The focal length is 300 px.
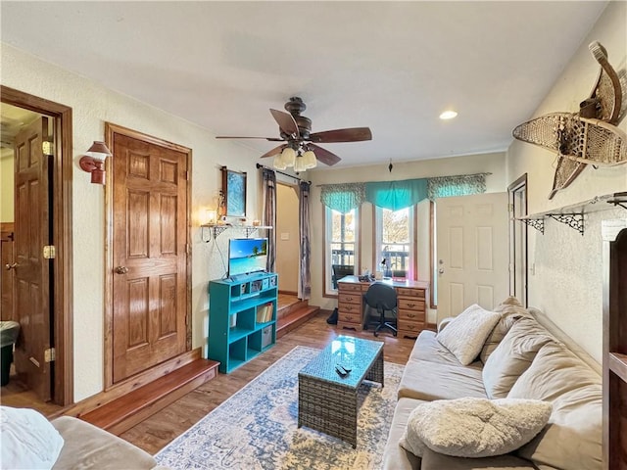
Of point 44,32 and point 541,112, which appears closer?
point 44,32

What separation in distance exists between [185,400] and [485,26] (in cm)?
342

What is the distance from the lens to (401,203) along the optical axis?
15.4ft

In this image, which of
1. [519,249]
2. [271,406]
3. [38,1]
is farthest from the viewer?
[519,249]

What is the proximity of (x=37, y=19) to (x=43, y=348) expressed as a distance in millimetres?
2137

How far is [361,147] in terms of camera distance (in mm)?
3955

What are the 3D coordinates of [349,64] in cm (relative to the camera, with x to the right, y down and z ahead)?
(24, -114, 197)

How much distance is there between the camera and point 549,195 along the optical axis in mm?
2314

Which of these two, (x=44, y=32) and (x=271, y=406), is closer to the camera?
(x=44, y=32)

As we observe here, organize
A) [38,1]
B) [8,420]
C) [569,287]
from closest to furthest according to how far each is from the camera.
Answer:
[8,420]
[38,1]
[569,287]

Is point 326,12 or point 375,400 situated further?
point 375,400

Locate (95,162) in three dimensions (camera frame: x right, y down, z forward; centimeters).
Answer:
(-163, -55, 221)

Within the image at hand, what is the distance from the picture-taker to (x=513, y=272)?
11.7 feet

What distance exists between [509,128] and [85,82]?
396cm

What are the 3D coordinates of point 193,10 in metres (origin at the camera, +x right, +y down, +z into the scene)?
(-0.61, -1.14, 1.49)

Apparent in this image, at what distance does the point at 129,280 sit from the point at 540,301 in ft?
12.0

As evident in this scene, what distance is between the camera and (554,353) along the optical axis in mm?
1609

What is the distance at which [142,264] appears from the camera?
264cm

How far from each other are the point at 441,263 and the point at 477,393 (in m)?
2.39

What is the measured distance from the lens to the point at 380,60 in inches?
75.7

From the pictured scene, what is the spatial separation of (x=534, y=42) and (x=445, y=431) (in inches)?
84.1

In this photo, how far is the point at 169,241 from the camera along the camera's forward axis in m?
2.90

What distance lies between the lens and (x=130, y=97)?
8.21 ft
